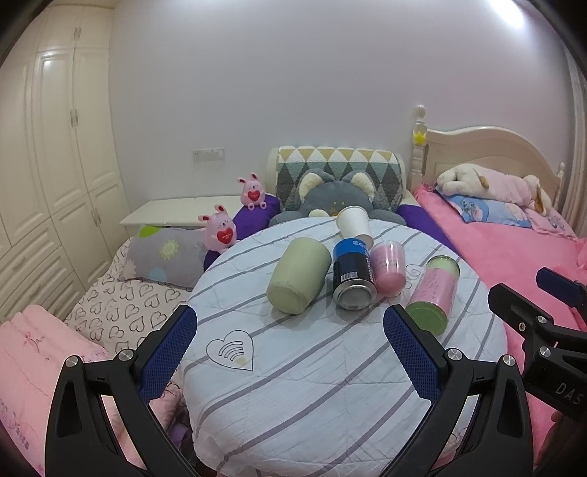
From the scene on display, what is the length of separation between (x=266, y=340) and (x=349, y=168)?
0.980 m

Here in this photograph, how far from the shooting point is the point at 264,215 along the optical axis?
953 mm

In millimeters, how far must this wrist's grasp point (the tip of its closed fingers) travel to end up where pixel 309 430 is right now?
161

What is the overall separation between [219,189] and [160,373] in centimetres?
148.2

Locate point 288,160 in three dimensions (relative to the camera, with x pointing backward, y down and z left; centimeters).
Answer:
(-111.1, -41.2, 0.2)

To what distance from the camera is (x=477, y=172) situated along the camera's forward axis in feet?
2.880

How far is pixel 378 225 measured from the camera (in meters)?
0.526

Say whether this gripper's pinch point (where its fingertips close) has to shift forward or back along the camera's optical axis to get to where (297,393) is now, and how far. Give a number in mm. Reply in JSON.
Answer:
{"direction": "forward", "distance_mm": 77}

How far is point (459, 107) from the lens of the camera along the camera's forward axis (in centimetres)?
87.0

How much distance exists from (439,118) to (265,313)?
1.365m

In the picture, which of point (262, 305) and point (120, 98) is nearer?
point (262, 305)

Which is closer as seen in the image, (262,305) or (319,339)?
(319,339)

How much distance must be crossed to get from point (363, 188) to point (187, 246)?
864 mm

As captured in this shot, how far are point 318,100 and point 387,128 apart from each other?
0.407 metres

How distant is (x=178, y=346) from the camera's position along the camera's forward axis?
0.085 metres

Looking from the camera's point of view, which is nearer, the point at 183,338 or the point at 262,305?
the point at 183,338

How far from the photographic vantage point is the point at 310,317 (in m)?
0.306

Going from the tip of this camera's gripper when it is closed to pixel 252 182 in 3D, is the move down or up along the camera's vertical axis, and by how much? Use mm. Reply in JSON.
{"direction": "up", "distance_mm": 292}

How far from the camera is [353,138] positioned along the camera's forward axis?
112.4 cm

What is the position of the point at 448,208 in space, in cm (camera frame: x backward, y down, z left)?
(-92.6, -16.5, -80.1)

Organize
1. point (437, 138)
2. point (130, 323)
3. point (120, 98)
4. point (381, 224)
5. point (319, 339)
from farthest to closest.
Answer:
point (120, 98), point (437, 138), point (130, 323), point (381, 224), point (319, 339)

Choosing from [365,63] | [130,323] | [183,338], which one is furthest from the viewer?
[365,63]

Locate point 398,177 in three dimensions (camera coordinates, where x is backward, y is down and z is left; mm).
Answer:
(-1023, -327, -558)

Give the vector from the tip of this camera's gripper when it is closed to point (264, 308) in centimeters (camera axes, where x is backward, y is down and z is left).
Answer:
(-19.3, 6.4, 3.6)

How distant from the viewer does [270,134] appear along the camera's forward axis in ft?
3.907

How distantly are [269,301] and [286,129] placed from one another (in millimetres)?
1094

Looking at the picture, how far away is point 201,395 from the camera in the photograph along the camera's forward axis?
0.204 m
